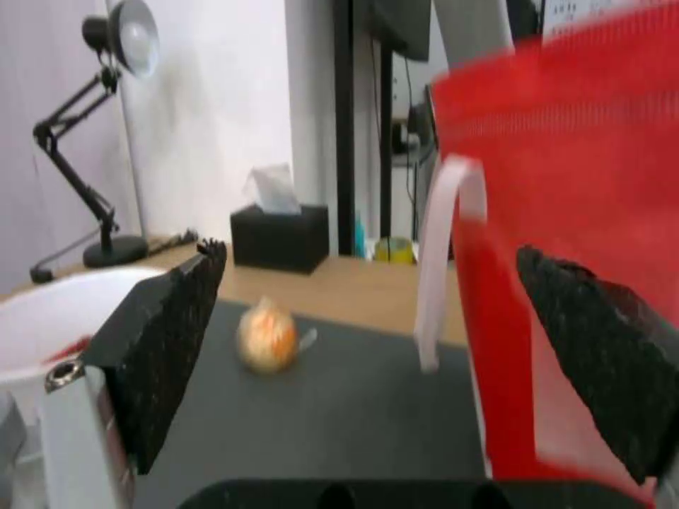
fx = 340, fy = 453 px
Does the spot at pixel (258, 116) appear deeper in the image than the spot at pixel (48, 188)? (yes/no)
no
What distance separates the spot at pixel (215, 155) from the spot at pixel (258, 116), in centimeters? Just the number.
16.1
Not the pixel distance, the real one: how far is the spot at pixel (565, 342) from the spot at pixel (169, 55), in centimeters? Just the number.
106.5
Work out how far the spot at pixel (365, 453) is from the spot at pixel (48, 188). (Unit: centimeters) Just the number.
127.3
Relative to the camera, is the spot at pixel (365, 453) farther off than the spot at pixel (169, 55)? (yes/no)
no
